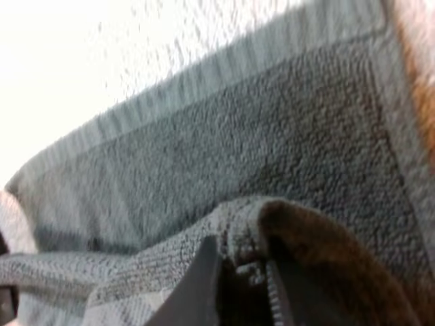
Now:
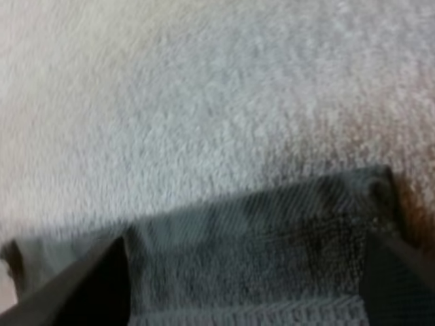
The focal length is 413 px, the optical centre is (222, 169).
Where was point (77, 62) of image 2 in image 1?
out of view
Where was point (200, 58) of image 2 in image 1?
out of view
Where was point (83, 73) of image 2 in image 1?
out of view
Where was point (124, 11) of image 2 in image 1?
out of view
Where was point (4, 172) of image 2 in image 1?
out of view
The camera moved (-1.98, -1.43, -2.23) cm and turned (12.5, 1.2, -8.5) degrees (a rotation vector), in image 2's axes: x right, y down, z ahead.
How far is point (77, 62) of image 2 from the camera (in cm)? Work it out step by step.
In image 1: out of view, so can't triangulate
Depth: about 27.6 cm
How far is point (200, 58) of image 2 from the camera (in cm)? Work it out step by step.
In image 1: out of view, so can't triangulate
Depth: about 21.0 cm
